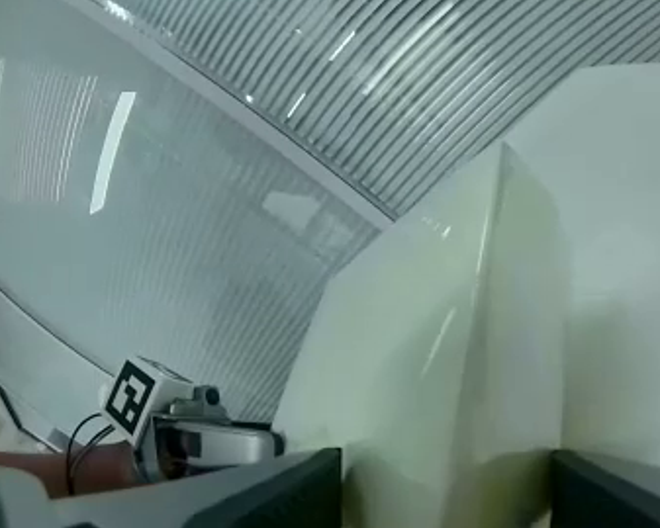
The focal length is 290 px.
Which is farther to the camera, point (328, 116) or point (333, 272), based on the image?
point (333, 272)

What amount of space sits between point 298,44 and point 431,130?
0.907 ft

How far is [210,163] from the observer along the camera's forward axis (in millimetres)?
605

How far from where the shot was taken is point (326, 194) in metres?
0.597

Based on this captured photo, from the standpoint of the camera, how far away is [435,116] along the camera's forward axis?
0.486m

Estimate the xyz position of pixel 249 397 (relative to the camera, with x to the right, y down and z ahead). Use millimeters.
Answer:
(-280, 421, 952)

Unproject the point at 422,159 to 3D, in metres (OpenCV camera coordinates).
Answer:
(0.160, -0.200, 0.527)

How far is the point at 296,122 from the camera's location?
54.5cm

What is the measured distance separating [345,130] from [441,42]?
0.742 feet

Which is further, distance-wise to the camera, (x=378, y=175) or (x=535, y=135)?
(x=378, y=175)

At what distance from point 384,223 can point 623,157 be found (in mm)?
445

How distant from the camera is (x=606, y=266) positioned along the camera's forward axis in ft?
0.429

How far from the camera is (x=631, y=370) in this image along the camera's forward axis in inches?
3.35

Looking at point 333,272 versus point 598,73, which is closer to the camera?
point 598,73

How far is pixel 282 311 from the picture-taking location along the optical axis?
754 millimetres

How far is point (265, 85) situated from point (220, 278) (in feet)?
1.396

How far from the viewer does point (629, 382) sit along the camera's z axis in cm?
8.3
